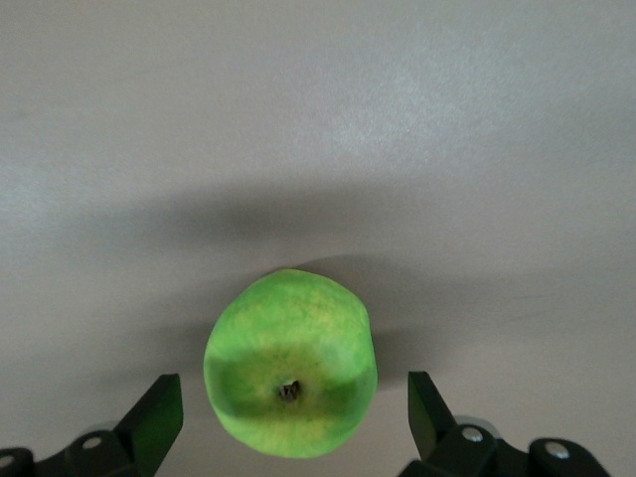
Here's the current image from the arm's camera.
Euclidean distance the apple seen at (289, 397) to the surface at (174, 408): 4 centimeters
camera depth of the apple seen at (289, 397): 15 centimeters
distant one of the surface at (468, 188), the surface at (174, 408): the surface at (468, 188)
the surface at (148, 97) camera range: 19 centimeters
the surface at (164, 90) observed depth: 19 centimeters
